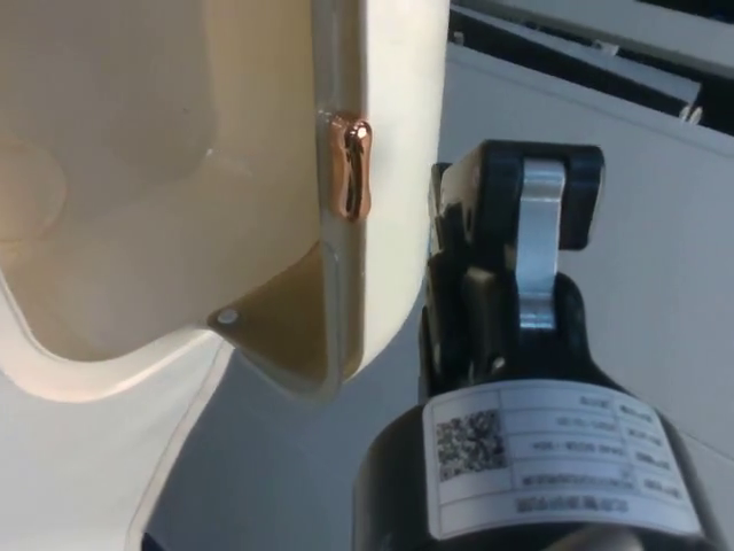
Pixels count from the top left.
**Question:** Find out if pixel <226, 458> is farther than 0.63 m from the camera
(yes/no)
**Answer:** yes

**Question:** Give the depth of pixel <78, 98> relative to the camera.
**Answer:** Roughly 0.46 m from the viewpoint.

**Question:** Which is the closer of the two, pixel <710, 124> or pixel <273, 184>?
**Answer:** Pixel <273, 184> is nearer.

